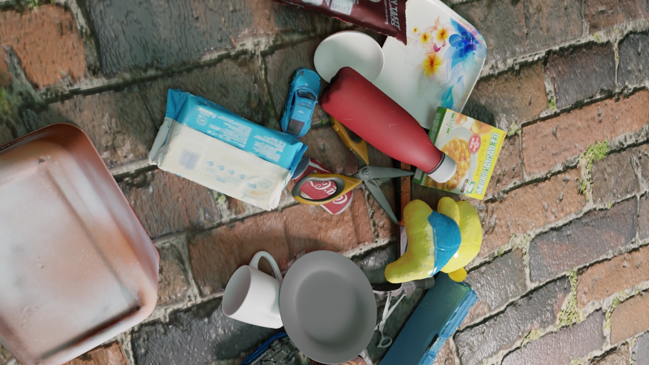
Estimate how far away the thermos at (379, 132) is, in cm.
70.7
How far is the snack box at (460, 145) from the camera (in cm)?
80.6
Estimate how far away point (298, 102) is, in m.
0.688
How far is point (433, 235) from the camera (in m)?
0.735
